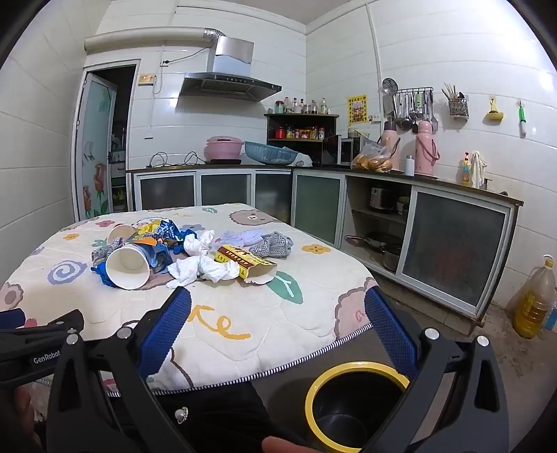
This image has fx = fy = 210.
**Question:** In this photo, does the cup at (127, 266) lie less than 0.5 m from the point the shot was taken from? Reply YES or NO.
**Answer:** YES

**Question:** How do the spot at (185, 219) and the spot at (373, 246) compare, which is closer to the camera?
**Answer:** The spot at (185, 219)

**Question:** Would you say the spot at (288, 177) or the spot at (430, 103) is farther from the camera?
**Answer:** The spot at (288, 177)

